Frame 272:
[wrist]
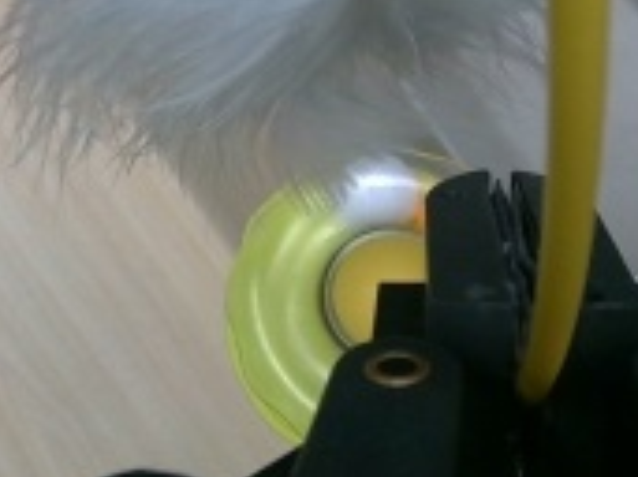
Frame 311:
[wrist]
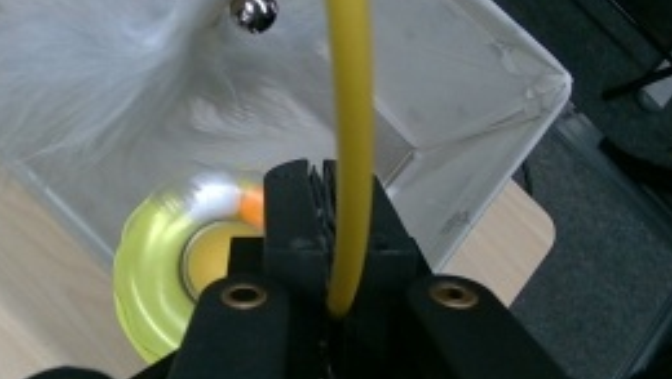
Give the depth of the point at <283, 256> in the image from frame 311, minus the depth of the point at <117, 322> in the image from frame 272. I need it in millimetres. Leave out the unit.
-392
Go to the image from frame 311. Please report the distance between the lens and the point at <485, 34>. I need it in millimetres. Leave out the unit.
390
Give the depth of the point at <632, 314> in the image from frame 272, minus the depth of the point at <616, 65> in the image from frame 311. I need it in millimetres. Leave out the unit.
-1356
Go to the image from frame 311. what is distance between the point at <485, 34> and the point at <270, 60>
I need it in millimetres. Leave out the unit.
200
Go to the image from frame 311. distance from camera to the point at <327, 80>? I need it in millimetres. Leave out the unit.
526
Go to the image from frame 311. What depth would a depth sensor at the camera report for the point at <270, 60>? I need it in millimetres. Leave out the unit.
510
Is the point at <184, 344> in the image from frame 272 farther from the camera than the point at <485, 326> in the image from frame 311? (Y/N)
Y
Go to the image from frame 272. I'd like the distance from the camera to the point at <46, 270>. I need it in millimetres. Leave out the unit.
476
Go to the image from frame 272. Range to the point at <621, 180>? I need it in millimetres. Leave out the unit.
484
